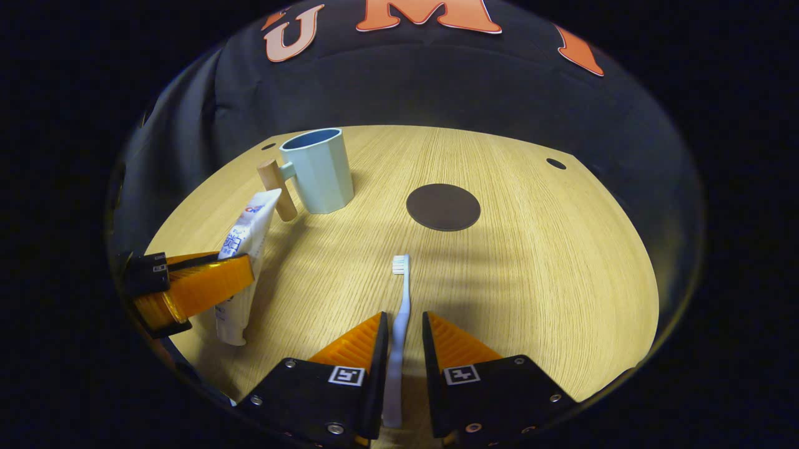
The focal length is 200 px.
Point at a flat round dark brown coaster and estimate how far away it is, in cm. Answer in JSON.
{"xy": [443, 207], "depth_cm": 22.1}
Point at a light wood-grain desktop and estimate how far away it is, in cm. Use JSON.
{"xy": [530, 268], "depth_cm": 16.1}
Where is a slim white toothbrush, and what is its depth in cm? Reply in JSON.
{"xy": [401, 312], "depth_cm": 13.7}
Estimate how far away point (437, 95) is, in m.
0.395
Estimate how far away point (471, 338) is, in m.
0.096
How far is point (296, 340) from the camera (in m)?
0.119
